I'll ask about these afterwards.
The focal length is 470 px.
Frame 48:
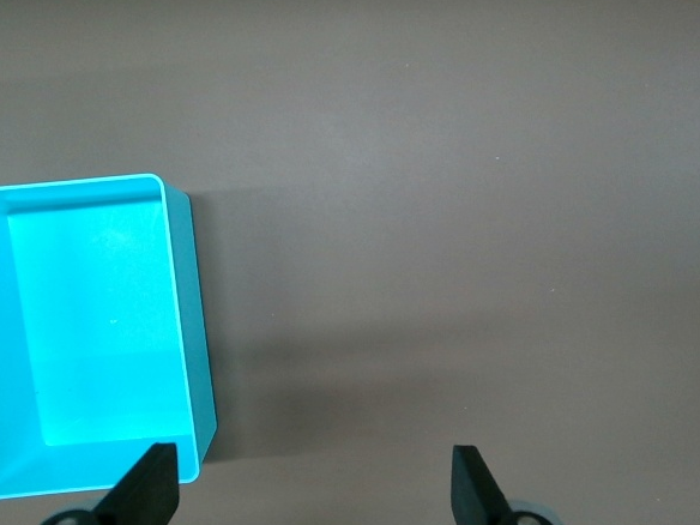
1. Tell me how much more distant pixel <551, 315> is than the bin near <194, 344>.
2.5 in
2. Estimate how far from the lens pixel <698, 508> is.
20.0 in
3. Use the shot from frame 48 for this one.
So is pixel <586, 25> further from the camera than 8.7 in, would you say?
yep
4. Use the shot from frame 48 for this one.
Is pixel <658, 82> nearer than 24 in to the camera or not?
yep
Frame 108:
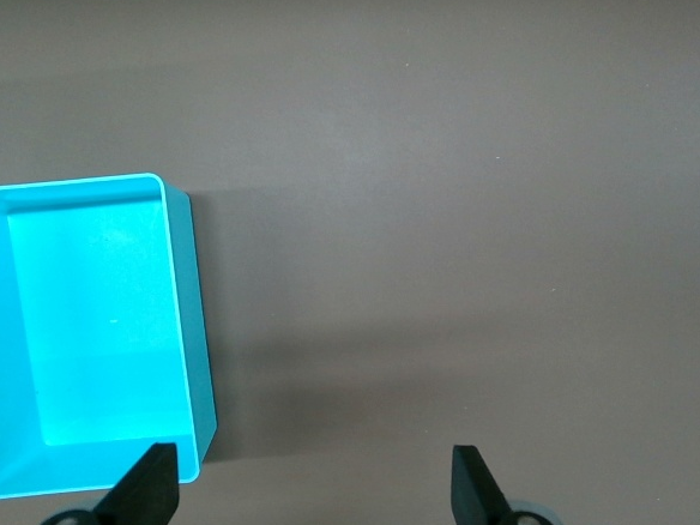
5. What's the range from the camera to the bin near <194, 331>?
16.1 in
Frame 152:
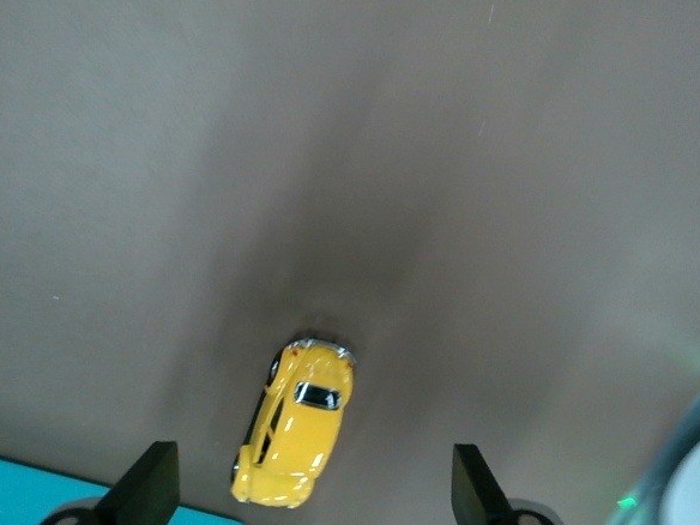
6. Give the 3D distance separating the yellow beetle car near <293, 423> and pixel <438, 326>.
4.0 in
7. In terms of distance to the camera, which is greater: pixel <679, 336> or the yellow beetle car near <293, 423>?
pixel <679, 336>
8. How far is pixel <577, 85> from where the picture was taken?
10.1 in
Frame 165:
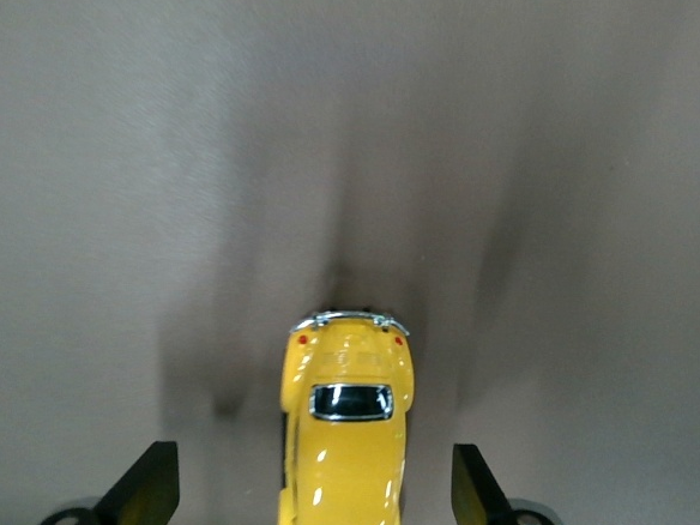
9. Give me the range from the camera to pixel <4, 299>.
5.7 in
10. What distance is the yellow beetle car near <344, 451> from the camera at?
5.1 in
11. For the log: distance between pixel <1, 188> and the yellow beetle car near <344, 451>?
5.0 in
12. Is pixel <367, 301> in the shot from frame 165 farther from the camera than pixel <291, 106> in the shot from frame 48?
nope
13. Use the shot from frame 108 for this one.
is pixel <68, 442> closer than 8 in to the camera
nope
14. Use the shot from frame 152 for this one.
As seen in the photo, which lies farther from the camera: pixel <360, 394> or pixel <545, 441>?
pixel <545, 441>
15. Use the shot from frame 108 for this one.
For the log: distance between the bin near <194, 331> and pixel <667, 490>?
20.7 in
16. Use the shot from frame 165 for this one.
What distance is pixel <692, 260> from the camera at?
6.5 in
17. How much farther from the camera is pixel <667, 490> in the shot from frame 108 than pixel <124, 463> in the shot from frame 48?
2.6 in
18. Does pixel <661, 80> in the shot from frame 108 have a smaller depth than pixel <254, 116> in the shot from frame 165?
nope
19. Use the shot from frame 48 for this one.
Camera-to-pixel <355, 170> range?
17.5 in
